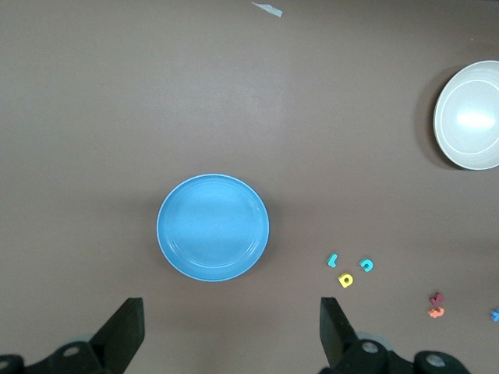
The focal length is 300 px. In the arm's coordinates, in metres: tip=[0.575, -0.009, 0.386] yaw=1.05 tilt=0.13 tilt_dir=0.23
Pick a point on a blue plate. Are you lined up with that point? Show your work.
Blue plate: at (212, 229)
Spot straight below the gripper: (227, 185)
Gap right in the image ≈ -0.029 m
Gap up in the image ≈ -0.080 m
Image right, in the arm's axes = (cos(yaw), sin(yaw)) = (cos(1.05), sin(1.05)) = (0.498, 0.867)
Image up, in the arm's axes = (-sin(yaw), cos(yaw)) = (-0.867, 0.498)
Move = gap right × image right + gap up × image up = -0.029 × (0.498, 0.867) + (-0.080) × (-0.867, 0.498) = (0.055, -0.065) m
New position = tip + move = (0.575, -0.009) + (0.055, -0.065) = (0.630, -0.074) m
Distance to move = √(0.055² + (-0.065)²) = 0.085 m
Lined up (within 0.02 m)? 0.085 ≥ 0.02, so no
